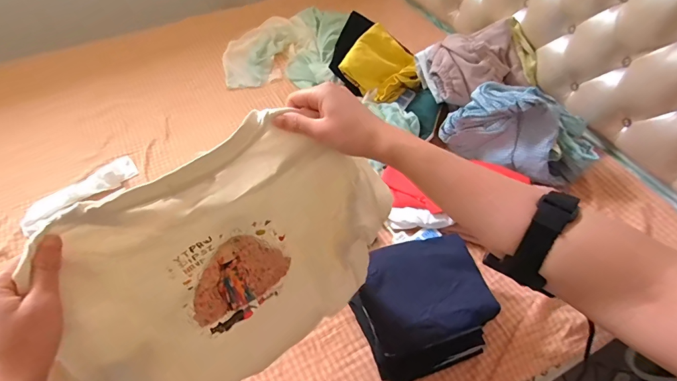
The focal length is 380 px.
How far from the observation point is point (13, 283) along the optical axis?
285 mm

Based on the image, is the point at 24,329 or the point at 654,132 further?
the point at 654,132

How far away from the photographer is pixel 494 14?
1.303 metres

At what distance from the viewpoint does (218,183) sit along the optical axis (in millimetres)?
375

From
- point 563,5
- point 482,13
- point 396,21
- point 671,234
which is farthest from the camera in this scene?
point 396,21

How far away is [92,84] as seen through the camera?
142.4 cm

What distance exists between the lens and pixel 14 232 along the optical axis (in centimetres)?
103.4

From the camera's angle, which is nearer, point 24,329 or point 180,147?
point 24,329

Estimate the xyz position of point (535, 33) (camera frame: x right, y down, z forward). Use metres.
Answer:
(0.621, -0.496, 1.219)

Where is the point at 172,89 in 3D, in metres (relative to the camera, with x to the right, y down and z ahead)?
(-0.625, -0.379, 1.450)

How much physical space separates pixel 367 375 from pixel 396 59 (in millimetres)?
973

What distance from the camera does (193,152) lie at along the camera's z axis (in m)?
1.225

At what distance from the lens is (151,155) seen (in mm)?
1214

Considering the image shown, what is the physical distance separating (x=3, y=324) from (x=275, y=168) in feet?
0.787

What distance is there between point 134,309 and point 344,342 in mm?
561

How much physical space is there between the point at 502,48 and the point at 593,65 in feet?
0.819

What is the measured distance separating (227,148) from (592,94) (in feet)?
3.791

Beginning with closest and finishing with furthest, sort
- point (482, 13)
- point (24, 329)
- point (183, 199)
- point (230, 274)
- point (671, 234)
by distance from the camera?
point (24, 329), point (183, 199), point (230, 274), point (671, 234), point (482, 13)

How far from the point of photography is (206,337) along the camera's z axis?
0.513 m

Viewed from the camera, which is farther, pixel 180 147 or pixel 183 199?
pixel 180 147

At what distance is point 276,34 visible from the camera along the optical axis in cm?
151.0

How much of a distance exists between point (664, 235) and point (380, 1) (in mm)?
1264

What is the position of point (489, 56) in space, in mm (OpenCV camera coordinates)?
(452, -403, 1161)
